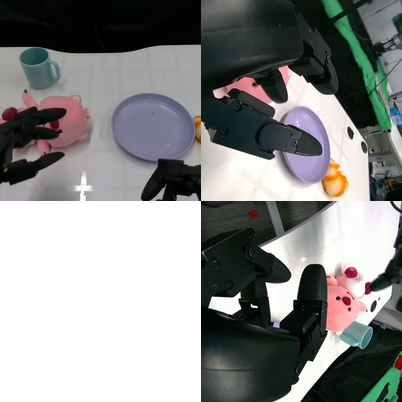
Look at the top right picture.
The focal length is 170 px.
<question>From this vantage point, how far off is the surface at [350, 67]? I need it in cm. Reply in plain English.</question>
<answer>Close to 91.3 centimeters.</answer>
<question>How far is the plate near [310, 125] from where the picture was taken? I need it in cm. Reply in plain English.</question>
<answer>It's roughly 49.1 centimeters from the lens.</answer>
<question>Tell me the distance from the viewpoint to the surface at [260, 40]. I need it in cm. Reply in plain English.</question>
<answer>Its depth is about 7.4 centimeters.</answer>
